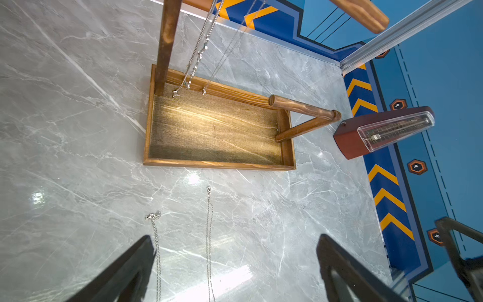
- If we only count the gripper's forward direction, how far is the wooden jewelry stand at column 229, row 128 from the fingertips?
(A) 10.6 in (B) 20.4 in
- A
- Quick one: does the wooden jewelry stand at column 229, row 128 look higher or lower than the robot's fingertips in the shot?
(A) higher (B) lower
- A
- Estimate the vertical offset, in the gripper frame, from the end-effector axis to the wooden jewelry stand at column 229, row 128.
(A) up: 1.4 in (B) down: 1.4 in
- B
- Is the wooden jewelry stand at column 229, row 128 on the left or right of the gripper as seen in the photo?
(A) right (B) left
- B
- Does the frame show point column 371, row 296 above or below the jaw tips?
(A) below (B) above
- A
